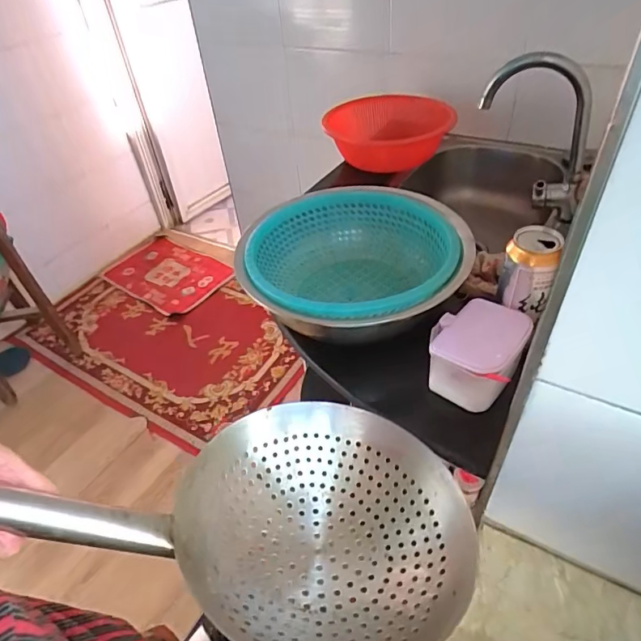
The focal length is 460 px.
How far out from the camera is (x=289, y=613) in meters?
0.411

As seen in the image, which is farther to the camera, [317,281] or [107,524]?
[317,281]

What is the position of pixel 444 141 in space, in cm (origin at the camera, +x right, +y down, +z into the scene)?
(32.1, -46.3, 119.5)

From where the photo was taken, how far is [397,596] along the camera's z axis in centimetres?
42.9

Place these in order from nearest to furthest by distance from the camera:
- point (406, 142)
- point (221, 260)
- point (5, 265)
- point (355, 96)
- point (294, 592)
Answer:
point (294, 592) < point (406, 142) < point (355, 96) < point (5, 265) < point (221, 260)

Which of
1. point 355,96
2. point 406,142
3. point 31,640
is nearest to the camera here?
point 31,640

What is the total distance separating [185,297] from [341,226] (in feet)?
4.491

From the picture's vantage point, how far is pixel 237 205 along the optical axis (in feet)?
7.470

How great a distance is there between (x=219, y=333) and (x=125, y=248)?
36.17 inches

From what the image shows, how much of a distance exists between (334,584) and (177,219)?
7.686ft

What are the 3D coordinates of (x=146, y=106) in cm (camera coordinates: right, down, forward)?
(-79.0, -97.4, 210.5)

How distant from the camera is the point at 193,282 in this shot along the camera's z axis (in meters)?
2.084

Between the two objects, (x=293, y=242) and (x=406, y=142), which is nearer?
(x=293, y=242)

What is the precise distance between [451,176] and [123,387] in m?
1.326

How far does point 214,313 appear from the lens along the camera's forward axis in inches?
76.57

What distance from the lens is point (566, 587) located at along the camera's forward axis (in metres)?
0.504

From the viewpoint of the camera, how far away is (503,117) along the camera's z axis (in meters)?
1.197

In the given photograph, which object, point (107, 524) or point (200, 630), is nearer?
point (107, 524)

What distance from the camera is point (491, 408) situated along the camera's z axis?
0.555 m

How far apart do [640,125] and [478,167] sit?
0.911 meters

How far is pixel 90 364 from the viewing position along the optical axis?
1813 mm

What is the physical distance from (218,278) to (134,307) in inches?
14.86

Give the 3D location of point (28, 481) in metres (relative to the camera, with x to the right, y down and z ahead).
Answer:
(-0.221, 0.122, 0.351)
